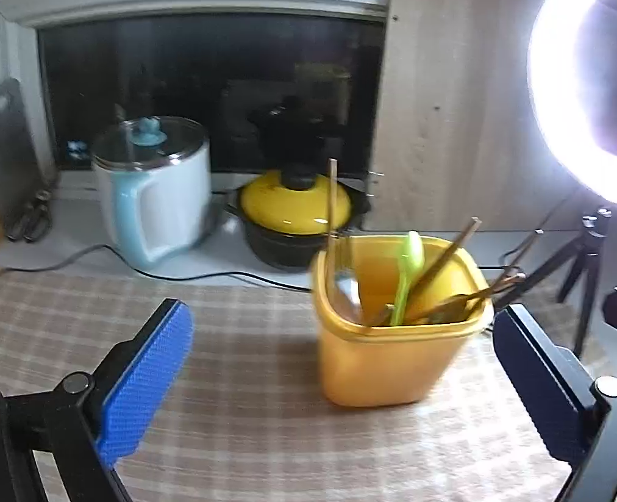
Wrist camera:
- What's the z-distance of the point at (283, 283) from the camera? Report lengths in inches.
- 19 inches.
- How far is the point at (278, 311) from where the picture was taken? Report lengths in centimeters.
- 44 centimeters.
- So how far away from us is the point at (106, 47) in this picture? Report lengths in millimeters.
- 491 millimeters.
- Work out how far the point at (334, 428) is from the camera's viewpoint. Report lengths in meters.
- 0.33 meters.
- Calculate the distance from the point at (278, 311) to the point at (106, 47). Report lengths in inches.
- 20 inches.
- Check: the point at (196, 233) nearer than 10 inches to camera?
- No.
